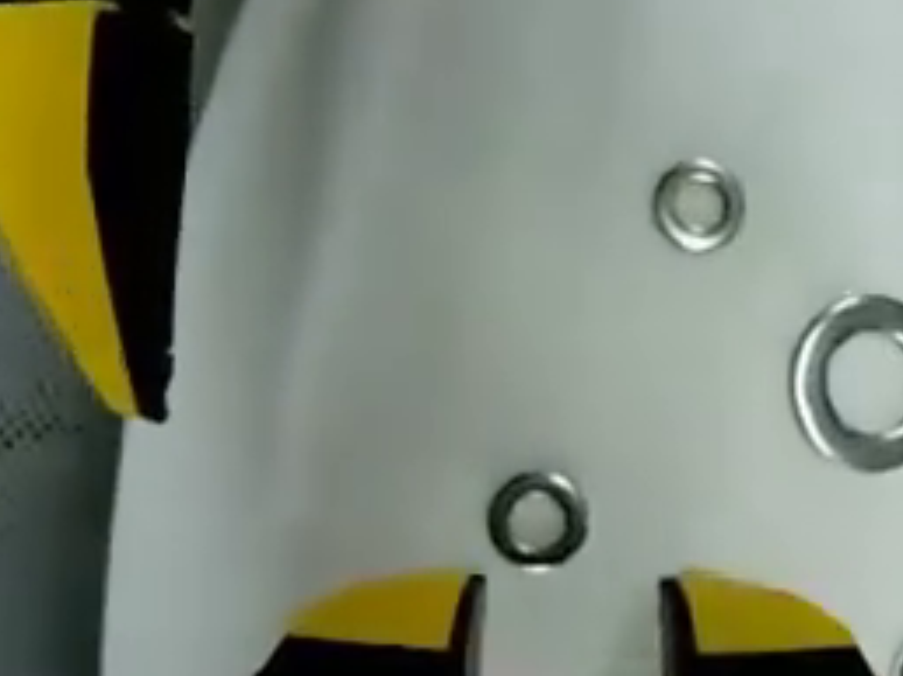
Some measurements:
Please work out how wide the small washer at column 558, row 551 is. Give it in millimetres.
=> 19
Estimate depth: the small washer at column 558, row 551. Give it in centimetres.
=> 13.6
